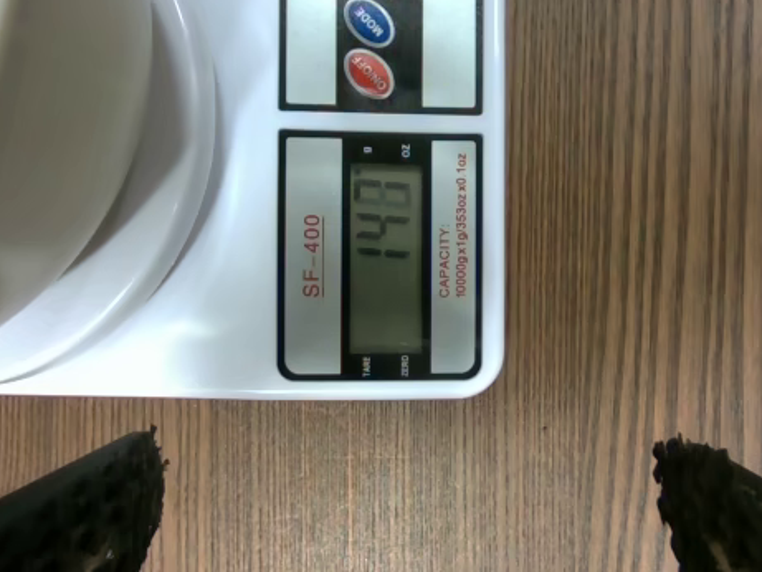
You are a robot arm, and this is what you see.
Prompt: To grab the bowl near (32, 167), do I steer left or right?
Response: left

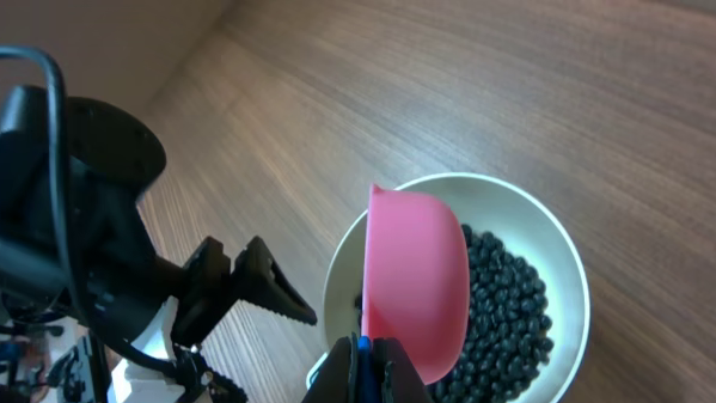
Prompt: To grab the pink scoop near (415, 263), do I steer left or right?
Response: right

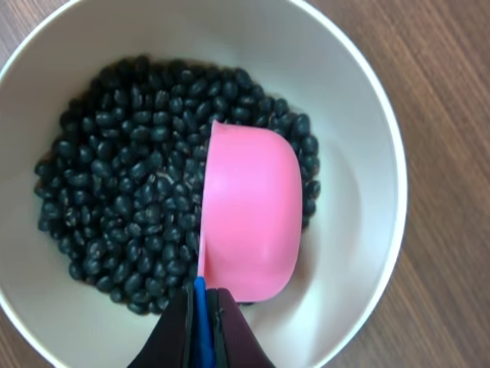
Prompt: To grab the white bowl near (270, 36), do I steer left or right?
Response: right

